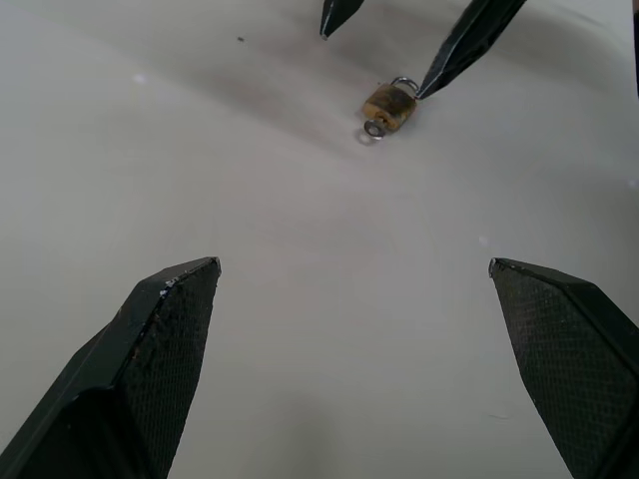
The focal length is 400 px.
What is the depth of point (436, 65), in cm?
15.6
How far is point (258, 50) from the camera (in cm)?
22.3
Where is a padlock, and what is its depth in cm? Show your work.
Pixel: (389, 106)
Endpoints: (373, 93), (405, 121)
Size in pixels = √((405 - 373)² + (121 - 93)²) = 43 px
True size ≈ 2.3 cm
Depth = focal length × true size / size in pixels = 400 × 2.3 / 43 = 21.4 cm
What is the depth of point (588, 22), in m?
0.315
